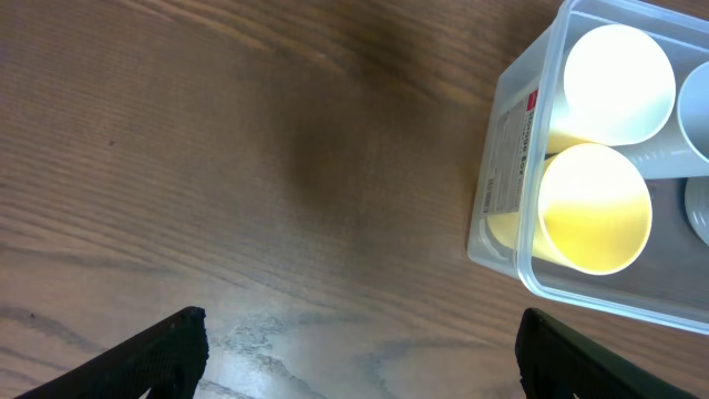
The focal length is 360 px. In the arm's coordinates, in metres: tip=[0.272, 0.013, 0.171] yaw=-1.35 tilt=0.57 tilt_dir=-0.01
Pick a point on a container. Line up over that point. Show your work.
Container: pixel (656, 293)
Going straight down, the gripper lands at: (320, 267)
Offset right in the picture ≈ 0.291 m
Offset up in the picture ≈ -0.023 m
Picture right, in the arm's axes = (cos(yaw), sin(yaw)) = (cos(-1.35), sin(-1.35)) = (0.219, -0.976)
Picture up, in the arm's axes = (-sin(yaw), cos(yaw)) = (0.976, 0.219)
Move = offset right × picture right + offset up × picture up = 0.291 × (0.219, -0.976) + (-0.023) × (0.976, 0.219) = (0.041, -0.289) m
Target = tip + move = (0.272, 0.013) + (0.041, -0.289) = (0.313, -0.276) m
Distance to move = √(0.041² + (-0.289)²) = 0.292 m
Lined up to begin with (within 0.02 m)? 0.292 ≥ 0.02, so no
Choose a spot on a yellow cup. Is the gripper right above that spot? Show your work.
Yellow cup: pixel (594, 217)
Going straight down, the gripper lands at: (320, 267)
Offset right in the picture ≈ 0.180 m
Offset up in the picture ≈ 0.038 m
Picture right, in the arm's axes = (cos(yaw), sin(yaw)) = (cos(-1.35), sin(-1.35)) = (0.219, -0.976)
Picture up, in the arm's axes = (-sin(yaw), cos(yaw)) = (0.976, 0.219)
Move = offset right × picture right + offset up × picture up = 0.180 × (0.219, -0.976) + 0.038 × (0.976, 0.219) = (0.077, -0.167) m
Target = tip + move = (0.272, 0.013) + (0.077, -0.167) = (0.349, -0.154) m
Distance to move = √(0.077² + (-0.167)²) = 0.184 m
Lined up (within 0.02 m)? 0.184 ≥ 0.02, so no
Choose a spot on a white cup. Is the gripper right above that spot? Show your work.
White cup: pixel (616, 88)
Going straight down, the gripper lands at: (320, 267)
Offset right in the picture ≈ 0.177 m
Offset up in the picture ≈ 0.117 m
Picture right, in the arm's axes = (cos(yaw), sin(yaw)) = (cos(-1.35), sin(-1.35)) = (0.219, -0.976)
Picture up, in the arm's axes = (-sin(yaw), cos(yaw)) = (0.976, 0.219)
Move = offset right × picture right + offset up × picture up = 0.177 × (0.219, -0.976) + 0.117 × (0.976, 0.219) = (0.153, -0.147) m
Target = tip + move = (0.272, 0.013) + (0.153, -0.147) = (0.425, -0.134) m
Distance to move = √(0.153² + (-0.147)²) = 0.212 m
Lined up (within 0.02 m)? 0.212 ≥ 0.02, so no
